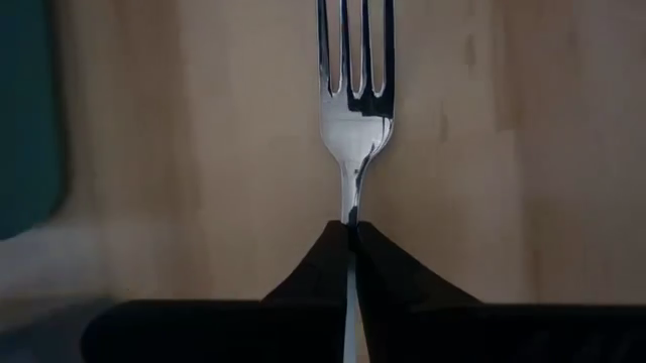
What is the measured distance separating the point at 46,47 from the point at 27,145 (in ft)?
0.135

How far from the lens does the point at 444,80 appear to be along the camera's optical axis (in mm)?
107

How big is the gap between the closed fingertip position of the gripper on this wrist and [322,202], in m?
0.019

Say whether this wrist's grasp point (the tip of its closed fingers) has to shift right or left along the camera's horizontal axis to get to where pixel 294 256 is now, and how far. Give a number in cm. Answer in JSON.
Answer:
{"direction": "left", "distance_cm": 2.2}

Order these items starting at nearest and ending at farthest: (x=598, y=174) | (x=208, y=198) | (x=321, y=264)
(x=321, y=264), (x=598, y=174), (x=208, y=198)

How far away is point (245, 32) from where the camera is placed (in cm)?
11.9

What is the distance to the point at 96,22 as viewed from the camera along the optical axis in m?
0.131

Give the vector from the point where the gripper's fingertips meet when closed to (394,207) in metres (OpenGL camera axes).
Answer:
(0.014, 0.011, -0.004)

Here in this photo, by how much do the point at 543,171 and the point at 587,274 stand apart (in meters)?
0.036

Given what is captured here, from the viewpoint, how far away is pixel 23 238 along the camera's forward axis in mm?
147

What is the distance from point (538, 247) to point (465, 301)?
0.216 ft

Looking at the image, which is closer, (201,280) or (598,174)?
(598,174)

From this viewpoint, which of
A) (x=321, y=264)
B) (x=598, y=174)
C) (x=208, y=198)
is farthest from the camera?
(x=208, y=198)

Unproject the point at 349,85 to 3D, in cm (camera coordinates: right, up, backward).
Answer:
(0.8, 3.3, -10.9)

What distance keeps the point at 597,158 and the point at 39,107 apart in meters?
0.192

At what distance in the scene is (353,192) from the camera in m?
0.111

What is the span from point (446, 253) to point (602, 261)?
1.85 inches

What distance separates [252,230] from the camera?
125 mm

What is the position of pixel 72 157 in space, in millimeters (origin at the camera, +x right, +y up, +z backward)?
(-108, 11, -138)

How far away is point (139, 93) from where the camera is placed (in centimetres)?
13.0

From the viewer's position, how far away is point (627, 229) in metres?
0.100

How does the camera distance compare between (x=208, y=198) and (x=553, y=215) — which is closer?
(x=553, y=215)

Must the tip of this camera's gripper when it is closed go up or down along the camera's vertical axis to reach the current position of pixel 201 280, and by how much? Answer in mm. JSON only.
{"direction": "down", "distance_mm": 20}

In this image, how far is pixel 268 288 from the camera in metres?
0.125

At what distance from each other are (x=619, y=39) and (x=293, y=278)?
0.117m

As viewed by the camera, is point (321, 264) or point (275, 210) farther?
point (275, 210)

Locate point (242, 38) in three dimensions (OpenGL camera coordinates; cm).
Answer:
(-3.0, 5.4, -11.9)
